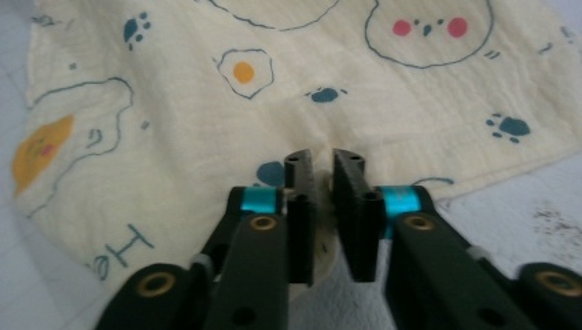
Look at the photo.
Query: How far does the cloth at pixel <275, 88> lie from the point of view of this shot? Answer in a sentence.
Result: In this image, the depth of the cloth at pixel <275, 88> is roughly 12.4 cm.
Query: which one is more distant the surface at <472, 153> or the surface at <353, 234>
Answer in a sentence.
Result: For the surface at <472, 153> versus the surface at <353, 234>, the deeper object is the surface at <472, 153>.
Query: depth of the surface at <100, 227>
Answer in a sentence.
Result: From the viewpoint of this photo, the surface at <100, 227> is 9.6 cm away.
Query: How far is the surface at <353, 234> from the cloth at pixel <275, 88>? Answer in a sentence.
Result: distance from the surface at <353, 234> to the cloth at pixel <275, 88> is roughly 7.3 cm
Query: How far do you reckon the surface at <100, 227> is from the surface at <188, 194>? Answer in a sentence.
Result: The distance separating the surface at <100, 227> and the surface at <188, 194> is roughly 3.0 cm.
